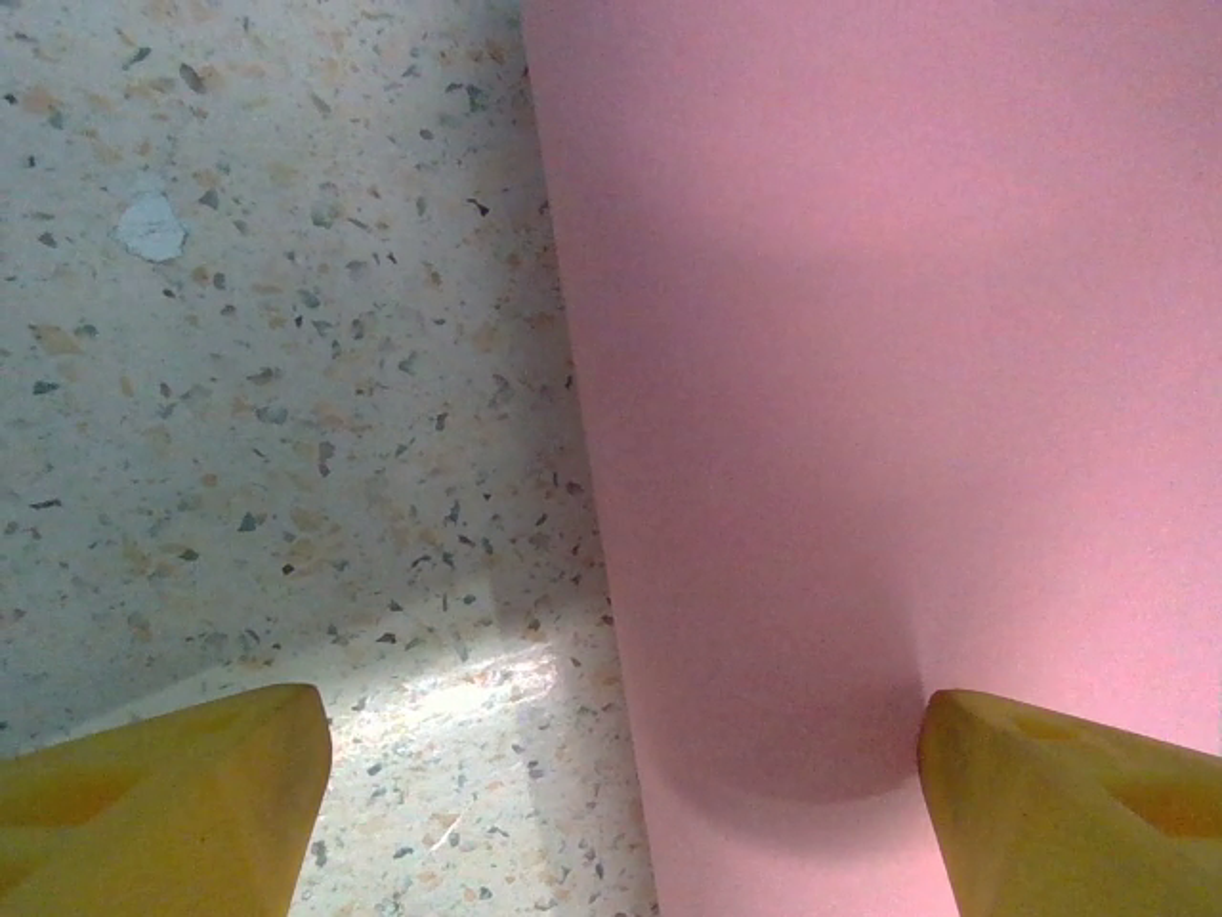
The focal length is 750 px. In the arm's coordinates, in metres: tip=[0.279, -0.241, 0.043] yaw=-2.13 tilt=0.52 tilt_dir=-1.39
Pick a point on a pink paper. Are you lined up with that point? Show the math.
Pink paper: at (892, 256)
Spot straight below the gripper: (544, 640)
Error right in the picture ≈ 0.031 m
Error up in the picture ≈ 0.058 m
Picture right, in the arm's axes = (cos(yaw), sin(yaw)) = (cos(-2.13), sin(-2.13)) = (-0.531, -0.848)
Picture up, in the arm's axes = (-sin(yaw), cos(yaw)) = (0.848, -0.531)
Move = error right * picture right + error up * picture up = 0.031 * (-0.531, -0.848) + 0.058 * (0.848, -0.531) = (0.033, -0.057) m
Target = tip + move = (0.279, -0.241) + (0.033, -0.057) = (0.312, -0.298) m
Length of the move = sqrt(0.033^2 + (-0.057)^2) = 0.066 m
Lined up (within 0.02 m)? 0.066 >= 0.02, so no
